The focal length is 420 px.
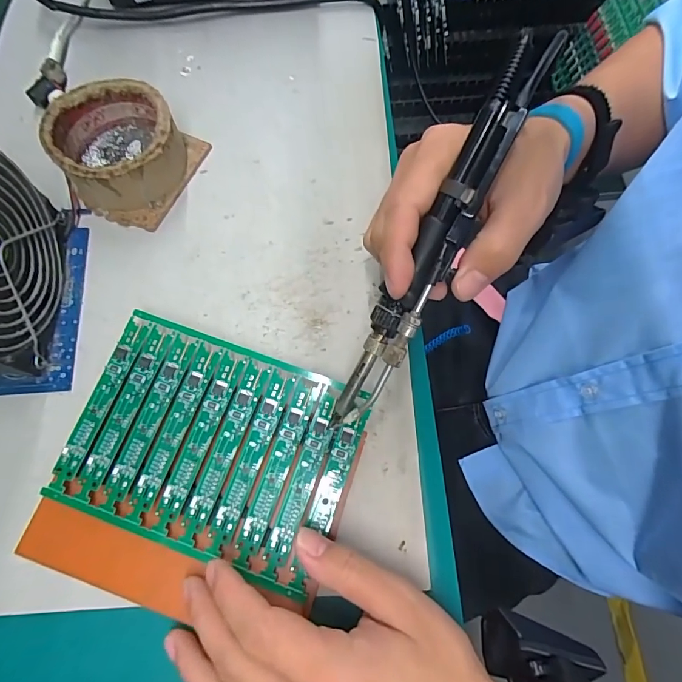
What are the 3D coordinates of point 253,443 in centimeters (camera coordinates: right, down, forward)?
(-5.3, 6.2, 25.2)

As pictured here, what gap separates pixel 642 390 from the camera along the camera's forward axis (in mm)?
294

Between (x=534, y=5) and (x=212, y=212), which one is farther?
(x=534, y=5)

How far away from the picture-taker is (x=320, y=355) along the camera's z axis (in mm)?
283

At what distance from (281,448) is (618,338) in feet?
0.84

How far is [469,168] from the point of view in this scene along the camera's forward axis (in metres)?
0.20

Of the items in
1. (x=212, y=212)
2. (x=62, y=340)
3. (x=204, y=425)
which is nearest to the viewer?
(x=204, y=425)

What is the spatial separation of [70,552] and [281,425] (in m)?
0.14

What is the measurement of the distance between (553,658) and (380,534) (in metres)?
0.12

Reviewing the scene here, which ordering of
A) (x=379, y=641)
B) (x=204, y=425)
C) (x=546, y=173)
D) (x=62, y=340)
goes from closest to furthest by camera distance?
(x=379, y=641) < (x=546, y=173) < (x=204, y=425) < (x=62, y=340)

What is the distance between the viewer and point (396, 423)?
0.27 meters

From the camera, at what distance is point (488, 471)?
0.44m

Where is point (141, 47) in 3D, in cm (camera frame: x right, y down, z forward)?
(-17.2, -25.2, 36.0)

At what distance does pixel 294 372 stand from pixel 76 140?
0.802 feet

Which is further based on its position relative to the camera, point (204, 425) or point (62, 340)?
point (62, 340)

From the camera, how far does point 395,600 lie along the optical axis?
20.5 cm

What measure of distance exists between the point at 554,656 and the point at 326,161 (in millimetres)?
359

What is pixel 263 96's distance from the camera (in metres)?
0.35

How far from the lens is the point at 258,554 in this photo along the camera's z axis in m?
0.24

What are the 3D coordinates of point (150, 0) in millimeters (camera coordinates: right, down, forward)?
(-166, -296, 364)

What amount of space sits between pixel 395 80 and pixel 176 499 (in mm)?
689

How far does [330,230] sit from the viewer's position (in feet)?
1.02
